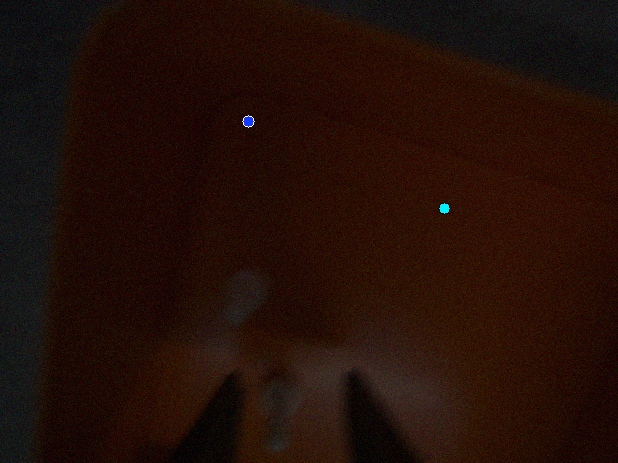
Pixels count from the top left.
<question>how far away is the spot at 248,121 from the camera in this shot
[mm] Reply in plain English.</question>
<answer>I'd estimate 93 mm.</answer>
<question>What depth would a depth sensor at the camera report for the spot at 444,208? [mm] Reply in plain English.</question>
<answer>The depth is 101 mm.</answer>
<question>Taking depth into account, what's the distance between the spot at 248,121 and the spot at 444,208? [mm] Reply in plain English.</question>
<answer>79 mm</answer>
